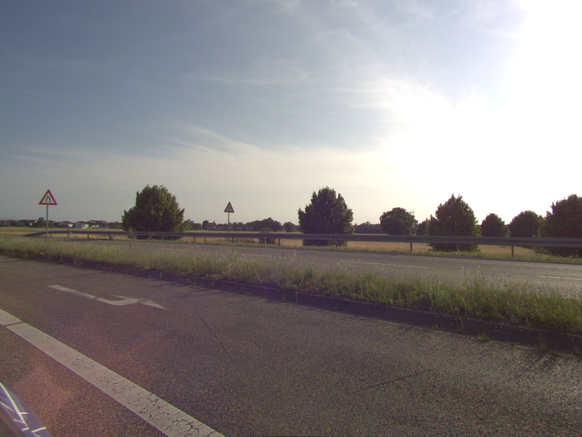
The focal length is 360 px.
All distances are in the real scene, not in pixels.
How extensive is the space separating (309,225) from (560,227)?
25.4 meters

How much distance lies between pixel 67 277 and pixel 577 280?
43.0ft

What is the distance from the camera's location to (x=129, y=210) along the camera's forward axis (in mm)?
37848

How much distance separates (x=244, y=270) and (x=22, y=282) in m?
6.16

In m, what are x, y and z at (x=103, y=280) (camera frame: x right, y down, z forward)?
(-4.93, 1.59, 9.67)

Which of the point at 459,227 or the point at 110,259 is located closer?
the point at 110,259

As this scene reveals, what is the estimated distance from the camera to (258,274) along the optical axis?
25.8 feet

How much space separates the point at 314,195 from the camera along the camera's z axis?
31918mm

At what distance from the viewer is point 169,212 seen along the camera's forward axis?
36.3 meters

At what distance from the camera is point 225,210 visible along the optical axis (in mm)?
25072

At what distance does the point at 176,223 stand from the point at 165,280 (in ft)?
92.5

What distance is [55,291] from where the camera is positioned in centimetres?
824

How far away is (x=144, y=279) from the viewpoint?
379 inches

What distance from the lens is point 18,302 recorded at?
708 cm

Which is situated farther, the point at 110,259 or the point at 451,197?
the point at 451,197

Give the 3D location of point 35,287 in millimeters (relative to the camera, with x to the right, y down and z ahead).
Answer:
(-6075, 1607, 8765)

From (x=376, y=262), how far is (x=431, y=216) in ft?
74.9

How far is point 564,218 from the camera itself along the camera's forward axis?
3545 centimetres

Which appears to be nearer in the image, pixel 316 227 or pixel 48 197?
pixel 48 197

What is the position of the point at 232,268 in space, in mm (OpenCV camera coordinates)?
(-1415, 1200, 8923)

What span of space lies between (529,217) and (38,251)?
85.2m

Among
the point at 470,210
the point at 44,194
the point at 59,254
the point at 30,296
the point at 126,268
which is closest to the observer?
the point at 30,296

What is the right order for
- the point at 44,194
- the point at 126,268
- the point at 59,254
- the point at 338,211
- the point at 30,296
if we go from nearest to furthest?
the point at 30,296 → the point at 126,268 → the point at 59,254 → the point at 44,194 → the point at 338,211
